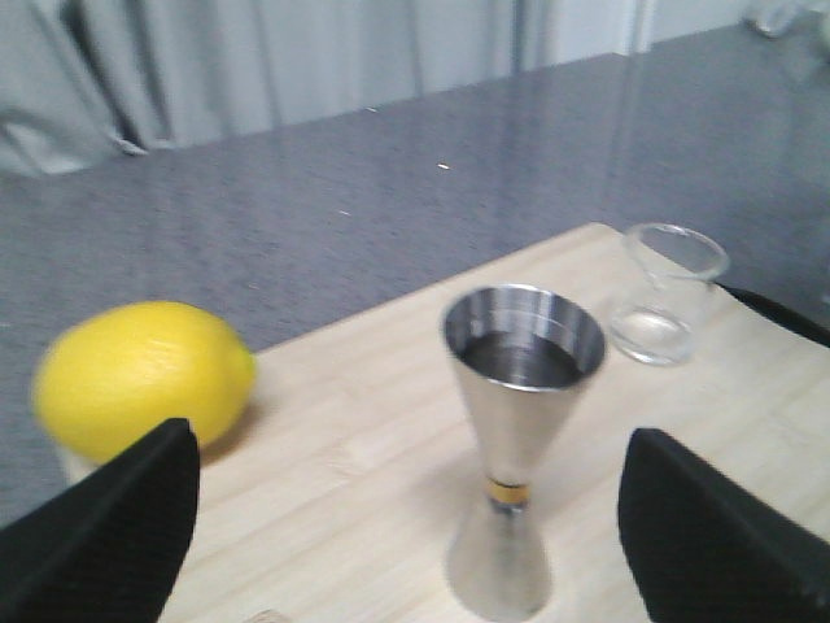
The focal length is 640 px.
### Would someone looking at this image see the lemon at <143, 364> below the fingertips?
no

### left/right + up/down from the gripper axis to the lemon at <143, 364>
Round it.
10 centimetres left / 4 centimetres down

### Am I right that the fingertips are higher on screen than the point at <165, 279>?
no

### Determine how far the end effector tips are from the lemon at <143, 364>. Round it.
17 centimetres

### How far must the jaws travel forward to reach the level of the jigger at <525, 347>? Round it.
9 centimetres

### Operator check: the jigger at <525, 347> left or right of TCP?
right

